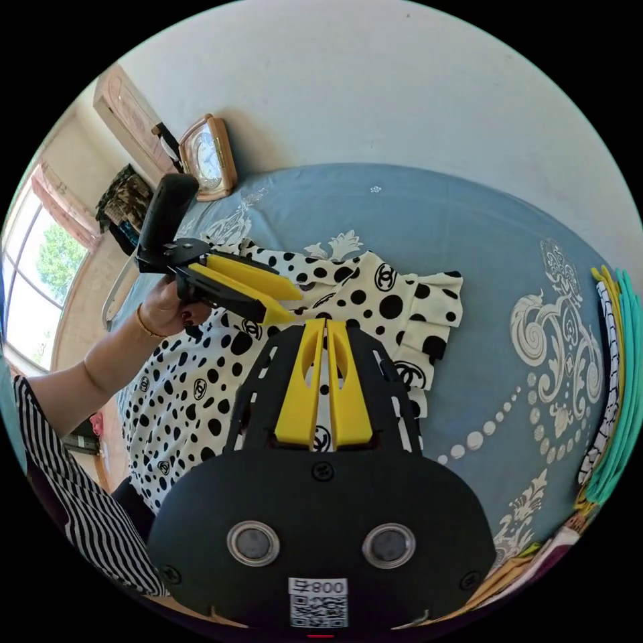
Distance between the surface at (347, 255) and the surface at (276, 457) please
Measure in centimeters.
31.0 cm.

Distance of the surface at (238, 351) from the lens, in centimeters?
29.3 cm.

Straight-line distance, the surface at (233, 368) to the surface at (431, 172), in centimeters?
62.2 cm.

